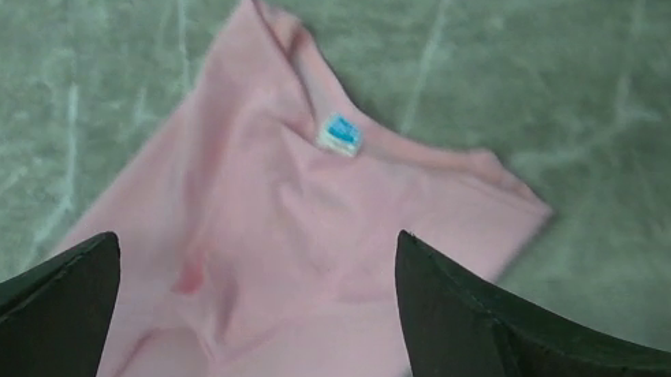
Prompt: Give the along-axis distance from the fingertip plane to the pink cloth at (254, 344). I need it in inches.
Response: 2.4 in

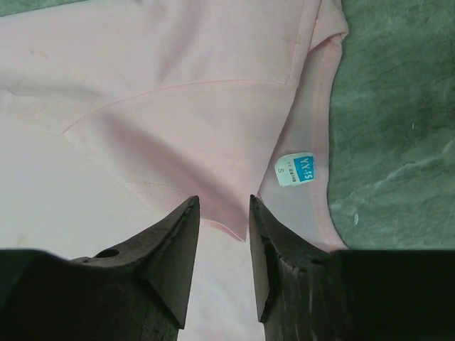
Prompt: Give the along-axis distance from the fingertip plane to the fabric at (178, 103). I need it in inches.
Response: 3.6 in

